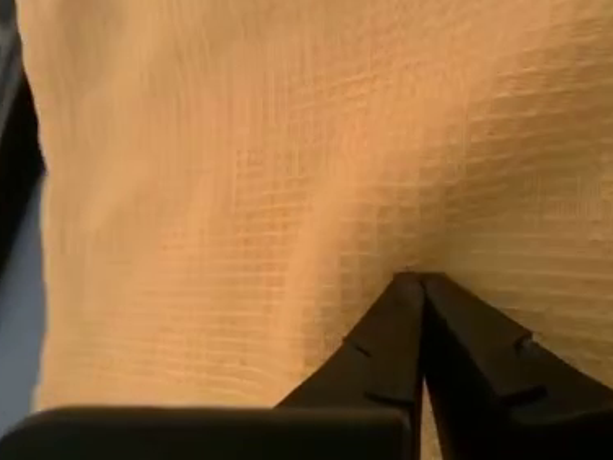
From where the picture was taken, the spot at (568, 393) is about 2.3 inches away.
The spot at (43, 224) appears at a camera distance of 7.9 inches.
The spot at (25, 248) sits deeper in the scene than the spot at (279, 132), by 3.1 inches.
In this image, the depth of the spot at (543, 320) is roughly 3.5 inches.
